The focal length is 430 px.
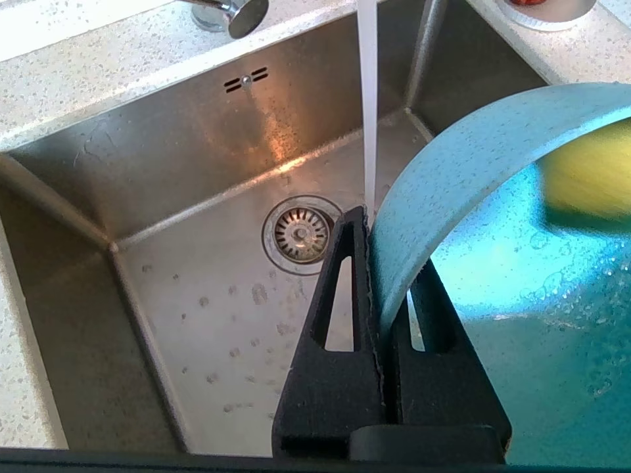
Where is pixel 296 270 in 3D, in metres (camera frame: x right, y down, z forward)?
(-0.024, 0.045, 0.554)

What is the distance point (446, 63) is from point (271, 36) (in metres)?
0.226

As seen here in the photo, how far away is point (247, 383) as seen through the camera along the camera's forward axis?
1.635 ft

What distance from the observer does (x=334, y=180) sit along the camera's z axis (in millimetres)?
603

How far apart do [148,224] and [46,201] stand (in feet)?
0.439

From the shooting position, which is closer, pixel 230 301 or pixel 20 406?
pixel 20 406

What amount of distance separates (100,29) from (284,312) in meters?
0.364

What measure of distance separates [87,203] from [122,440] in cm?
26.0

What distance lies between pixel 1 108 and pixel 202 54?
7.39 inches

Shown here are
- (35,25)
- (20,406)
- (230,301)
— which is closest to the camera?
(20,406)

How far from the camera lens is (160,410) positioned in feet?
1.470

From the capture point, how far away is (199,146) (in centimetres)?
49.8

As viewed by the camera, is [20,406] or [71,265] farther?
[71,265]

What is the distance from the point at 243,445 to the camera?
0.472 m

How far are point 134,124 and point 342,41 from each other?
0.243m

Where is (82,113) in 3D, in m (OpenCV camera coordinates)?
(-0.215, -0.113, 0.401)

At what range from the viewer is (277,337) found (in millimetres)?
521

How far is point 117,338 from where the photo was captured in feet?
1.464

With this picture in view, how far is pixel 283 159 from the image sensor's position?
591 mm

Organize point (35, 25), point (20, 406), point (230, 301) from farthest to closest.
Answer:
point (230, 301) > point (35, 25) > point (20, 406)

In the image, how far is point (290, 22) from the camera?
17.24 inches

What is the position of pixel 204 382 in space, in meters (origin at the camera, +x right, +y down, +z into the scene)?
(-0.129, 0.171, 0.497)

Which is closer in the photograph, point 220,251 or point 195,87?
point 195,87
